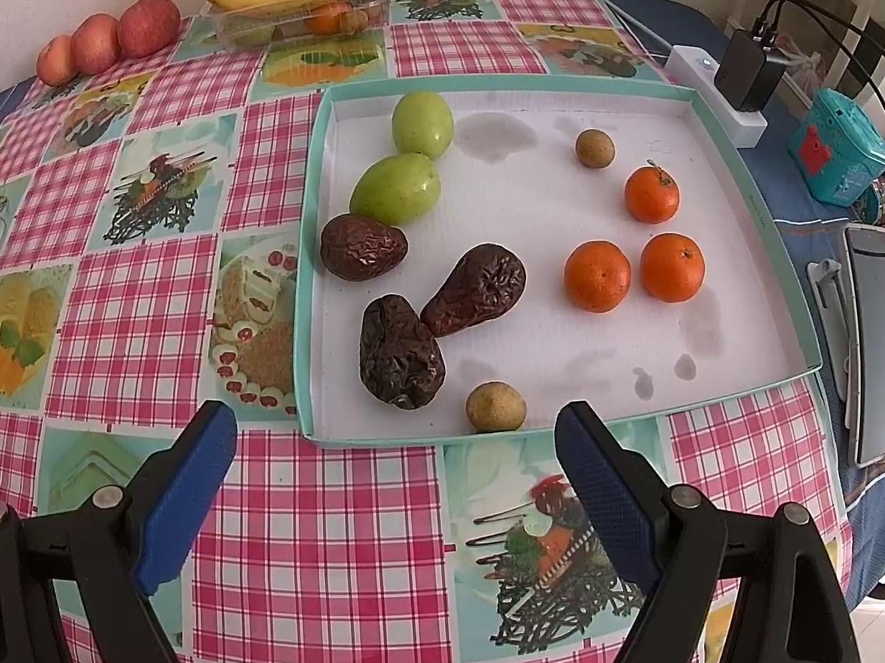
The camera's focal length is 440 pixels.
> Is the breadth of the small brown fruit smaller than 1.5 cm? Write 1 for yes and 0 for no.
0
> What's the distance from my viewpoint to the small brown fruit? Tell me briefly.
17.9 cm.
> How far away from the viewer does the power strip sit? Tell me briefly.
It's roughly 27.5 cm from the lens.
